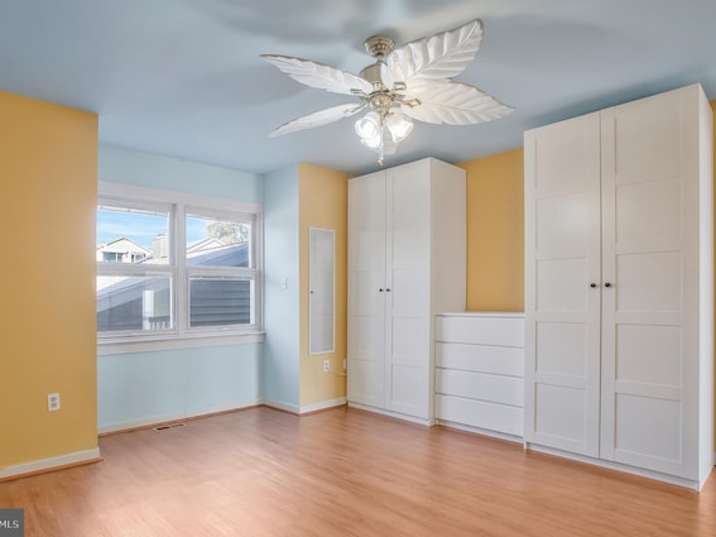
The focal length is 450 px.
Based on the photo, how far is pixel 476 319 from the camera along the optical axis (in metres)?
3.78

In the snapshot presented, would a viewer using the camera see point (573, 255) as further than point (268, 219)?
No

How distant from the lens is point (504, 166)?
4096mm

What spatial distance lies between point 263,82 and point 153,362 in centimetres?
262

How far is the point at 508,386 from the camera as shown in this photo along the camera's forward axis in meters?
3.56

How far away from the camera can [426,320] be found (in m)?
4.00

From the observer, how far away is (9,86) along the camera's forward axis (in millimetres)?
2679

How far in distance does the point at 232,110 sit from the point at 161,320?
6.82 feet

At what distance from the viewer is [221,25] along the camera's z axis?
2.11m

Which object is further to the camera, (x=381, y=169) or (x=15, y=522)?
(x=381, y=169)

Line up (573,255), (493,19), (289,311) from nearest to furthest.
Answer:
(493,19)
(573,255)
(289,311)

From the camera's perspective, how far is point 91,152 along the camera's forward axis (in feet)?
10.2

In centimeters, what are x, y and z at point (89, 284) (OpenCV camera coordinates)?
(-187, 11, 309)

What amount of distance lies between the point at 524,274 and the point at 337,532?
2.34 m

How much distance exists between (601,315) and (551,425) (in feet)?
2.79

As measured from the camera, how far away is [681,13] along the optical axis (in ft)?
6.85

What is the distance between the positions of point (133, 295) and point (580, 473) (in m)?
3.69

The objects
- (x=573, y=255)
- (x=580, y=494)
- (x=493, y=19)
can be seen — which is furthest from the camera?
(x=573, y=255)

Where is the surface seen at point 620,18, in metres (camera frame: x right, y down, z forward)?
(1.20, -1.14, 2.12)

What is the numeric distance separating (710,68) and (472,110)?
1434 millimetres

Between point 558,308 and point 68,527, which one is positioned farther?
point 558,308

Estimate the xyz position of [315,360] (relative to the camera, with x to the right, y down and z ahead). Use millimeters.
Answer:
(-428, 910, 4471)

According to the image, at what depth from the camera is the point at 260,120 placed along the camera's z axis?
129 inches
